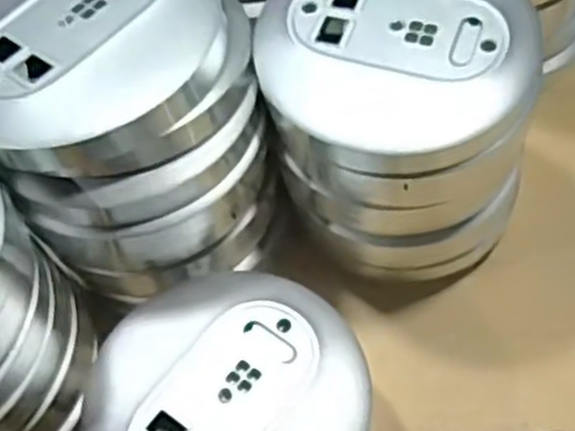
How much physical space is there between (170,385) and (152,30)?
16.1cm

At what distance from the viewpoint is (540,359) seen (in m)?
0.42

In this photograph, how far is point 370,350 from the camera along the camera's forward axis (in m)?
0.43

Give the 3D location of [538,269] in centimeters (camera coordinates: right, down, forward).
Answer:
(15.0, 3.2, 44.8)

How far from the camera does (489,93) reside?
1.173 feet

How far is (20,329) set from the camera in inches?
14.05

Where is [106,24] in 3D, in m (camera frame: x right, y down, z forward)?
(-0.078, -0.083, 0.369)

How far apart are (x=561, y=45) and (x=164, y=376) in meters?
0.33

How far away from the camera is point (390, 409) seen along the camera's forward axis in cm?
42.0

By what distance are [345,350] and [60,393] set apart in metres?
0.14

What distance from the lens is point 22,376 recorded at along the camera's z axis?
1.185 ft

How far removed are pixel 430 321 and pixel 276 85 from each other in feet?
0.54

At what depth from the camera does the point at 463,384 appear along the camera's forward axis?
423 mm

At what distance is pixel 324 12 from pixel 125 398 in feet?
0.68

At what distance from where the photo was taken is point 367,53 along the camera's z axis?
36.8 cm

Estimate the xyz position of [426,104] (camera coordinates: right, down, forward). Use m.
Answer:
(0.065, -0.051, 0.362)

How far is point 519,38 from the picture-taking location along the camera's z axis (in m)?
0.36

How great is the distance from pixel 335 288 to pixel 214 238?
8.1 cm
